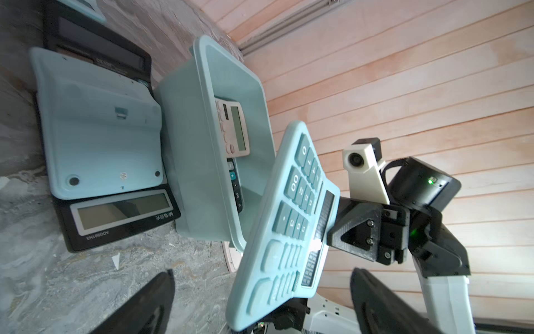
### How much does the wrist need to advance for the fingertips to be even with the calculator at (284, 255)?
2.3 centimetres

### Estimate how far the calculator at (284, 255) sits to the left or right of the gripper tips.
right by 1.4 centimetres

